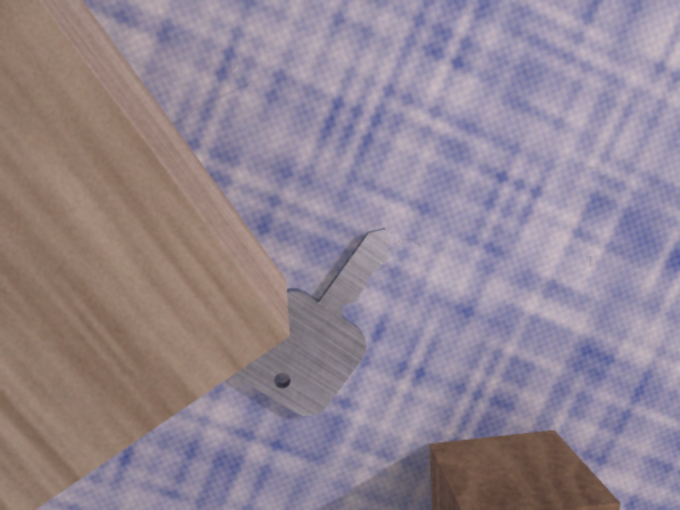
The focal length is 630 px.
Is the surface at 4,100 nearer than 20 centimetres to the camera or not? Write 1 for yes and 0 for no.
Answer:
1
I'd like the distance from the camera to the key at 319,336.
Answer:
15.0 centimetres
I want the one farther from the camera, the surface at 295,122 or the block at 108,258.
Answer:
the surface at 295,122
Is the surface at 662,327 less than 30 centimetres away from where the picture was taken? Write 1 for yes and 0 for no.
Answer:
1
Need depth of the surface at 563,4 from the camera.
Answer:
14.3 centimetres
How much farther from the camera is the surface at 249,68 than the surface at 153,207?
Answer:
3.6 centimetres
